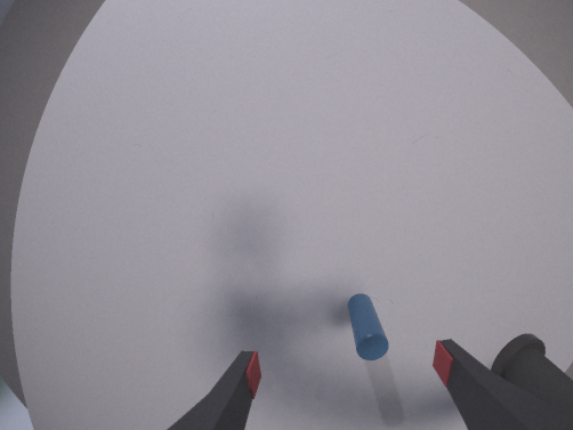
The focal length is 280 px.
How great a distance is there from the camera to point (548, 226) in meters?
0.226

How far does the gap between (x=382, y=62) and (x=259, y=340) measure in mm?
325

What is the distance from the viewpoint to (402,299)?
26.0 cm

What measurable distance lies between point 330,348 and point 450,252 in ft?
0.546

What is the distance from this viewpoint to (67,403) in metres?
0.374

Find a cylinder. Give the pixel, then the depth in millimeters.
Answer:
(366, 329), 192 millimeters

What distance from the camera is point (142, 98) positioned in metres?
0.277

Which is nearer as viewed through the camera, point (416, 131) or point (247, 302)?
point (416, 131)

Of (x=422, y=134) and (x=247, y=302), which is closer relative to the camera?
(x=422, y=134)

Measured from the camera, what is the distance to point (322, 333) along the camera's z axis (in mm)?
275

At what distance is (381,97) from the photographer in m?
0.243

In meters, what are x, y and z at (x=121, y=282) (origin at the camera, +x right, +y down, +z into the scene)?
(-0.213, 0.081, 0.304)

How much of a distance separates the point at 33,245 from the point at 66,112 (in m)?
0.224

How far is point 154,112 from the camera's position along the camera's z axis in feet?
0.906

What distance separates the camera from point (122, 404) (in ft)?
1.108

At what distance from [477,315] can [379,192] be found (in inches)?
7.48

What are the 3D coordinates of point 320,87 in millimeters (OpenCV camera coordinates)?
(30, -126, 251)
